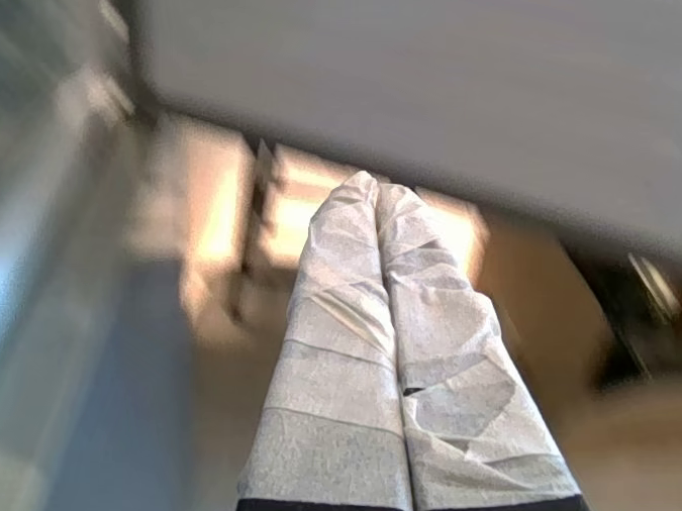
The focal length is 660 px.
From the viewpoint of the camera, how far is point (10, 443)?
1.420 ft

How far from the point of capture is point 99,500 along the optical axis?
0.536 metres

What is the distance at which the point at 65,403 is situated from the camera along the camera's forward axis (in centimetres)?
46.8

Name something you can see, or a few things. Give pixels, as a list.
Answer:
- open door (478, 20)

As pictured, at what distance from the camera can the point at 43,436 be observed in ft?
1.442

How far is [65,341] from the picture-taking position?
0.503 m
